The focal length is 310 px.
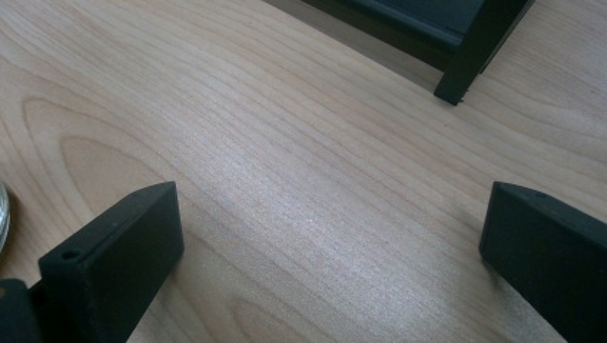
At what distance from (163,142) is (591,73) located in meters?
0.233

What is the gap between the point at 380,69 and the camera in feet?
0.562

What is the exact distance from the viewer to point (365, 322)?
0.375ft

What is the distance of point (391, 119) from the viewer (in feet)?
0.513

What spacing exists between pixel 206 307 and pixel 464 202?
0.116 meters

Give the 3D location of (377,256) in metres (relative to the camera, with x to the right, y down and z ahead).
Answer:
(0.030, 0.034, 0.125)

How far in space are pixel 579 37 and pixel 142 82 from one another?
254 millimetres

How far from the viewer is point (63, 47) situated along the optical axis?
174 mm

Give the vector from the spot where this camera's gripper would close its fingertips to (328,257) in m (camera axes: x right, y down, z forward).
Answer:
(0.001, 0.028, 0.012)

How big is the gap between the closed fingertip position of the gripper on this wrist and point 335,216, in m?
0.025

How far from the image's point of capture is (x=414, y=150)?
148 mm

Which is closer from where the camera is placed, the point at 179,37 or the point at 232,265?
the point at 232,265

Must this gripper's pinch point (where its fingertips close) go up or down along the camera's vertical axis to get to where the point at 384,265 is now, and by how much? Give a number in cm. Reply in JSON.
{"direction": "down", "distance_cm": 3.1}

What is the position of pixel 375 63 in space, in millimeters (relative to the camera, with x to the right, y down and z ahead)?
(41, -60, 174)

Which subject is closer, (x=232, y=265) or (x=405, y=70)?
(x=232, y=265)

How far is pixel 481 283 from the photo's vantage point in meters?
0.121

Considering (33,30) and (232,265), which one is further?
(33,30)

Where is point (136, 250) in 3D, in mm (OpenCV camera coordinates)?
(-37, 18, 69)

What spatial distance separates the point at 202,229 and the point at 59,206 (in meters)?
0.064

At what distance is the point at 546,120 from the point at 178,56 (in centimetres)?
19.8

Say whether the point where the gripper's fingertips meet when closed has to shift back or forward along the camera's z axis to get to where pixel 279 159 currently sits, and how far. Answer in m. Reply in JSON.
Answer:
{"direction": "forward", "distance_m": 0.032}

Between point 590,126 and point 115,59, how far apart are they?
0.252m

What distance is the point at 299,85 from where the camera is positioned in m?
0.166

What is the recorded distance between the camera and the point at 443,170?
0.144 m

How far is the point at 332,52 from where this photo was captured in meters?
0.177
